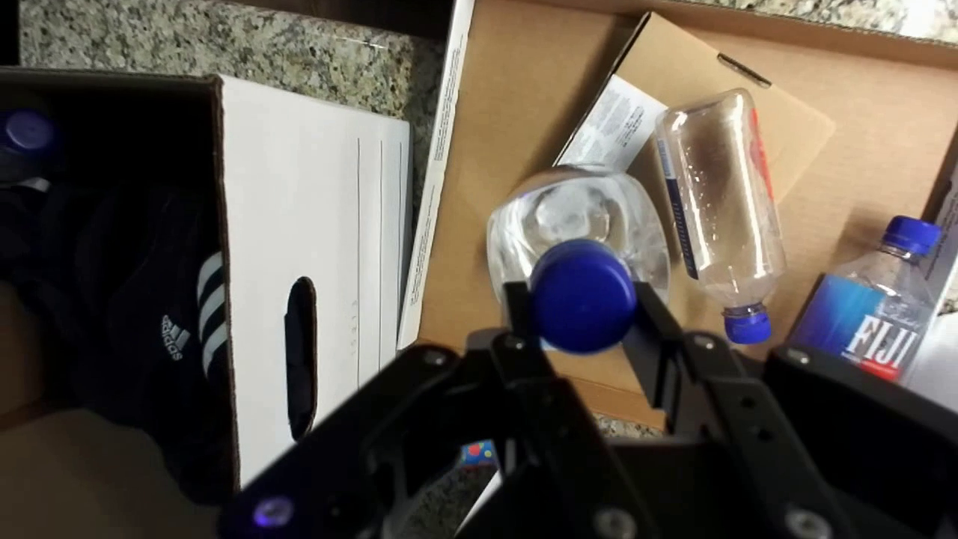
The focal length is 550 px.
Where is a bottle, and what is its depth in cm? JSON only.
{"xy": [706, 129], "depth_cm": 37.3}
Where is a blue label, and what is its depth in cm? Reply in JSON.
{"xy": [843, 326], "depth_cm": 40.7}
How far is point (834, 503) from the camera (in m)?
0.07
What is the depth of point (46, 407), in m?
0.56
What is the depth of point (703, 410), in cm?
10.5
